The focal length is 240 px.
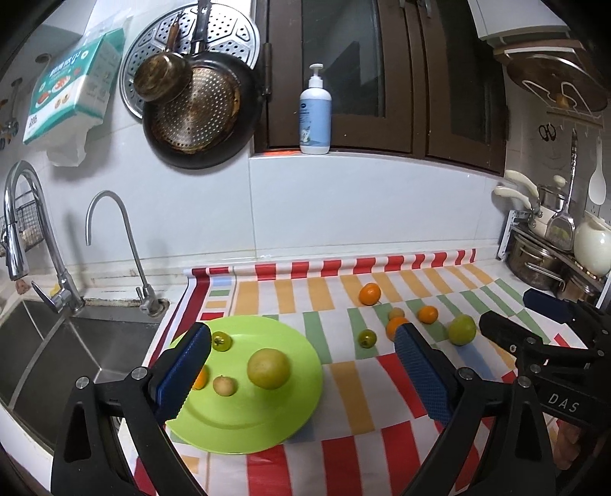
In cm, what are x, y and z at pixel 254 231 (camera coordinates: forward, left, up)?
(46.0, 9.6, 5.6)

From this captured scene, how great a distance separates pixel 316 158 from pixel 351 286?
0.259 meters

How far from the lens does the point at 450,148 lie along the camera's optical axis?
0.479 metres

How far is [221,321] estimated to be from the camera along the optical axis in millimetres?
344

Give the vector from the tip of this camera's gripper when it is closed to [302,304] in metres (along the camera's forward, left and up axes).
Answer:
(0.285, 0.000, -0.046)

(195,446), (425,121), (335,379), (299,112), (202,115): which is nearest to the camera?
(195,446)

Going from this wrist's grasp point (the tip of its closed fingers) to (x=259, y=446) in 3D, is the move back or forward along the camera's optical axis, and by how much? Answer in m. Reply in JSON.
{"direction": "forward", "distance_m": 0.044}

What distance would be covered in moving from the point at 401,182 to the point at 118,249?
657 millimetres

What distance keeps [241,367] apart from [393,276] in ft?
1.218

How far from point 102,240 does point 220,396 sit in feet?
1.549

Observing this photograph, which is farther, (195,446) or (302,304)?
(302,304)

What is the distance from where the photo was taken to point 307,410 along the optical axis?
0.217 metres

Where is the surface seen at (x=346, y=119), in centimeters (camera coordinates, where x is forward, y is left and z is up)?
(43.8, -9.6, 30.3)

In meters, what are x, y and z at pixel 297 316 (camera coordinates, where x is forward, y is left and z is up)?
(0.386, 0.009, -0.096)

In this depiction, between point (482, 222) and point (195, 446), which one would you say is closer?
point (195, 446)

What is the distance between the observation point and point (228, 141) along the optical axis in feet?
1.124

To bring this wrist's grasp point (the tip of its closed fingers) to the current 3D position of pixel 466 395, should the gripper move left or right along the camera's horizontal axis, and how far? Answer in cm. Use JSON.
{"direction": "right", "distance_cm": 5.2}

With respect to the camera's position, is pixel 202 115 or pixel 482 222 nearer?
pixel 202 115

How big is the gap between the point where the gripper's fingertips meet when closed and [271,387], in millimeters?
162

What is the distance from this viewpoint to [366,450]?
180 mm

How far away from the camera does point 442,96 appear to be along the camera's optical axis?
1.345ft

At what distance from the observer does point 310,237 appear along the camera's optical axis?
18.89 inches

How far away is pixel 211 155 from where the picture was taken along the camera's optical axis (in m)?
0.355

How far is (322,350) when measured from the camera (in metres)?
0.318

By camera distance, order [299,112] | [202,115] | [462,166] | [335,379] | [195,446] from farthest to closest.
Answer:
[462,166] > [299,112] > [202,115] > [335,379] > [195,446]

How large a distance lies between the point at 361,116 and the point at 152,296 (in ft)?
1.895
